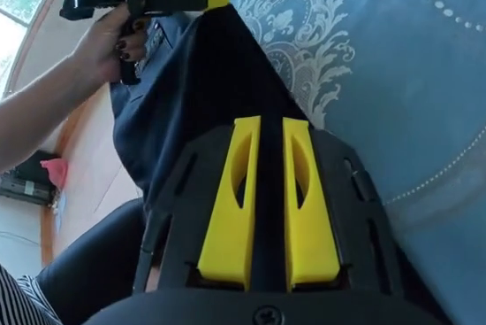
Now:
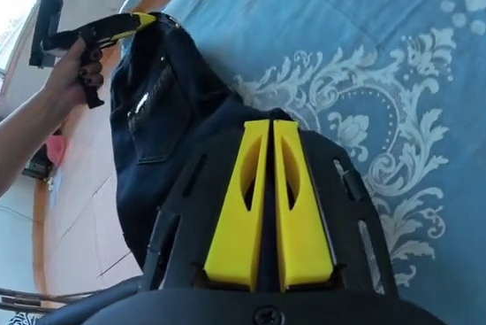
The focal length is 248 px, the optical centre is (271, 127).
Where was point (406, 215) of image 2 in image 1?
[324, 54]
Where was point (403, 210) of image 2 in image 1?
[321, 52]
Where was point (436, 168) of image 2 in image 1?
[340, 21]
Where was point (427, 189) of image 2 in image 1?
[336, 33]
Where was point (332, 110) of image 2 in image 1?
[269, 14]
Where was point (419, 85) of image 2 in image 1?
out of view
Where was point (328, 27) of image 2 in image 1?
out of view
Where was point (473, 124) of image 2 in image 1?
out of view
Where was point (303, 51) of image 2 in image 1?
out of view
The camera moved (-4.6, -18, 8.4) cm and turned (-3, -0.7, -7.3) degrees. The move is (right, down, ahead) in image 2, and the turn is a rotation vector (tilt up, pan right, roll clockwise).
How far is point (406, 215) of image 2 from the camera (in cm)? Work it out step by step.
Match in image 1: (324, 54)
Lens distortion: too large to triangulate
Depth ≈ 20.5 cm
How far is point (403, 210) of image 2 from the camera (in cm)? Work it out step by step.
Match in image 1: (321, 52)
Lens distortion: too large to triangulate
Depth ≈ 20.9 cm
